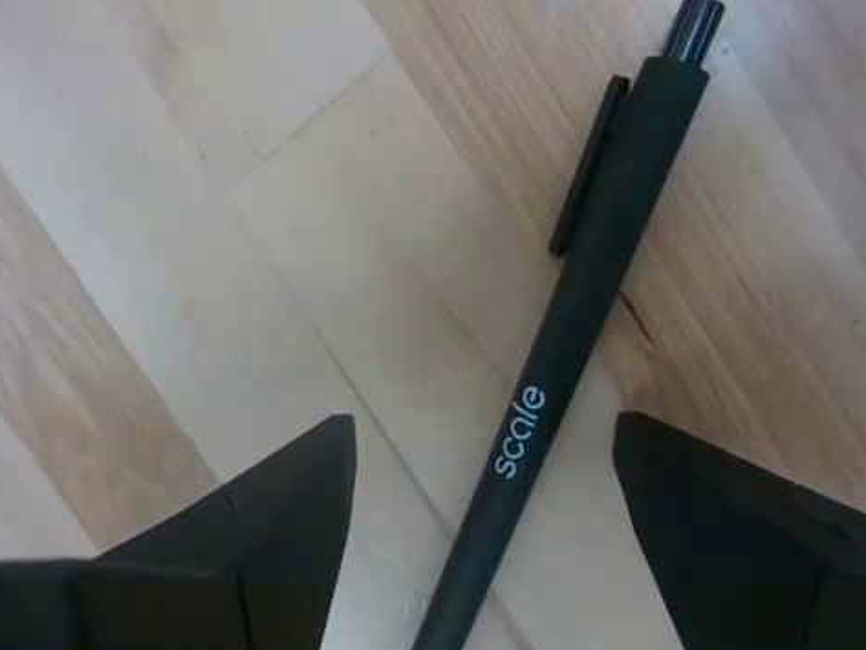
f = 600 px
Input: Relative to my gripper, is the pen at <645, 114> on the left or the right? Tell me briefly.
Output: For alignment with the pen at <645, 114>, the direction of travel is right.
